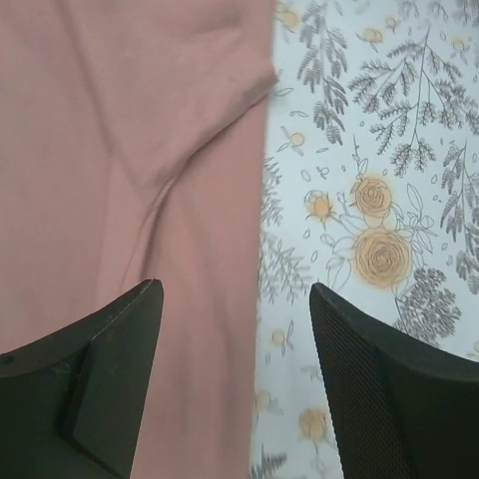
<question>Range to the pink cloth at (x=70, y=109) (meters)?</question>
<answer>0.250</answer>
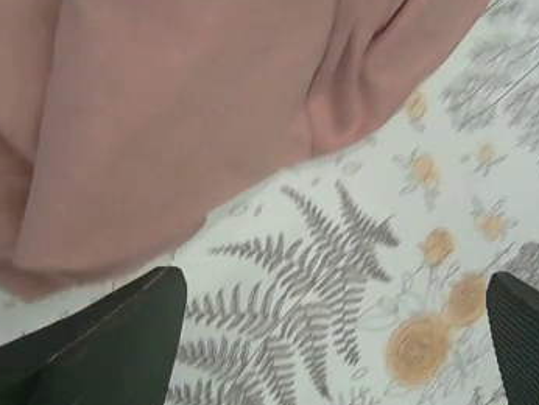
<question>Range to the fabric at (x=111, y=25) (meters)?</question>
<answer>0.176</answer>
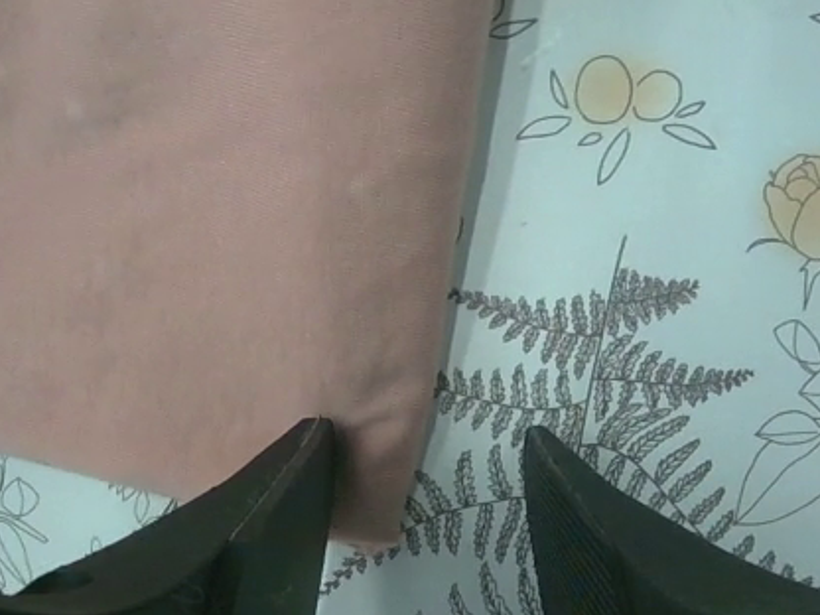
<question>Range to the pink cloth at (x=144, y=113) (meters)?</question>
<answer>0.152</answer>
